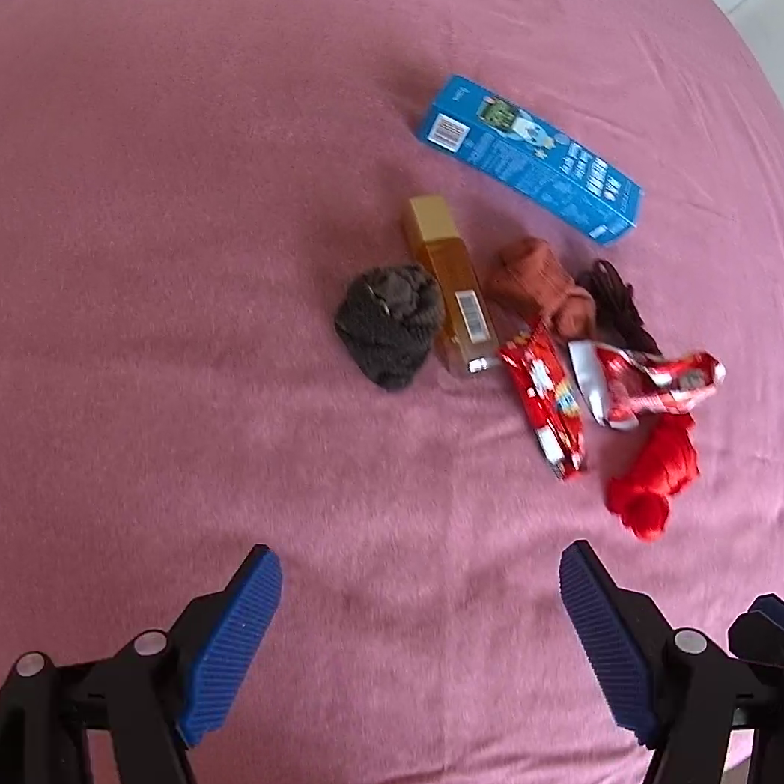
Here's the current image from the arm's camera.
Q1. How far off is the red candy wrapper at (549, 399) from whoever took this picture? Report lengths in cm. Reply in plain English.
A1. The red candy wrapper at (549, 399) is at a depth of 27.4 cm.

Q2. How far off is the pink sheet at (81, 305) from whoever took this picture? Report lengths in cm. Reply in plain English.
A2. The pink sheet at (81, 305) is at a depth of 22.4 cm.

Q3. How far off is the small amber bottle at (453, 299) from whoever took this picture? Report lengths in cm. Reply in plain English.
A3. The small amber bottle at (453, 299) is at a depth of 26.4 cm.

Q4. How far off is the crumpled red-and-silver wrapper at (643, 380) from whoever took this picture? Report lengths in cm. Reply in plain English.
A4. The crumpled red-and-silver wrapper at (643, 380) is at a depth of 27.1 cm.

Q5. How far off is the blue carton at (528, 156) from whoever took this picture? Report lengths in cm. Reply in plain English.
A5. The blue carton at (528, 156) is at a depth of 27.8 cm.

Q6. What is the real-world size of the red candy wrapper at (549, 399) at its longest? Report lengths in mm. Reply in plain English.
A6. A ruler laid along the red candy wrapper at (549, 399) would read about 94 mm.

